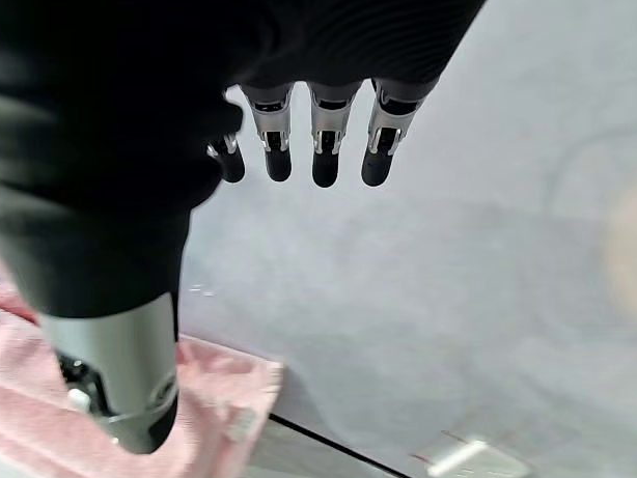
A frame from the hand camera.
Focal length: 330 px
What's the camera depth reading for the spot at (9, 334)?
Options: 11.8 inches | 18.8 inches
11.8 inches

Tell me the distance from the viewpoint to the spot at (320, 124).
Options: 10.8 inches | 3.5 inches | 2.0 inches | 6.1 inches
6.1 inches

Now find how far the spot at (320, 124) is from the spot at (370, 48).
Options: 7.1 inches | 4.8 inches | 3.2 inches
3.2 inches

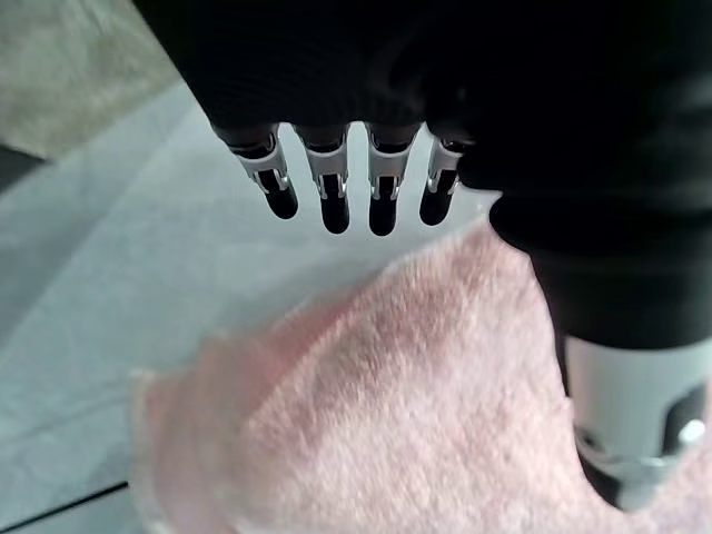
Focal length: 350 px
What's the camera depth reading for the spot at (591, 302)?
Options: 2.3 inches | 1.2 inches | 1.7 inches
2.3 inches

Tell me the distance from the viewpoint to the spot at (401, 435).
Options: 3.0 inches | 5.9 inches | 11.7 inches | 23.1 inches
5.9 inches

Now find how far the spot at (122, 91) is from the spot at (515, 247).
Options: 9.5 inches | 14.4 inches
9.5 inches

